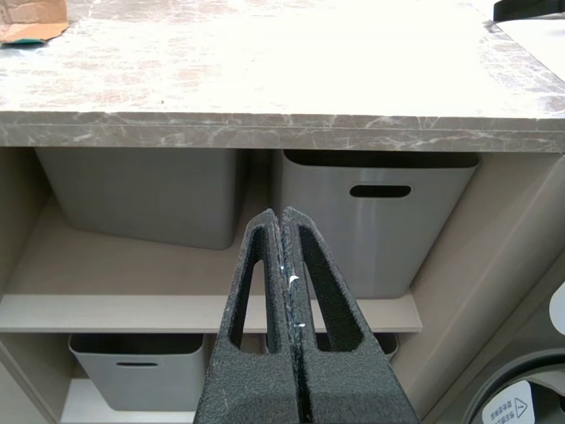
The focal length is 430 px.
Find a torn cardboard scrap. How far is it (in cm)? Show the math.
Location: (35, 18)
Opposite edges: (0, 21), (67, 21)
Span in pixels = 67 - 0 = 67 px
Physical span ~ 7.9 cm
Depth = focal length * physical span / span in pixels = 430 * 7.9 / 67 = 50.7 cm
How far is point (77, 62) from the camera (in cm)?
42.5
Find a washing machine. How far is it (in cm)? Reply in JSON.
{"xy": [558, 402], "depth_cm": 41.7}
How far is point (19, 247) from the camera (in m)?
0.783
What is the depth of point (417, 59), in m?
0.454
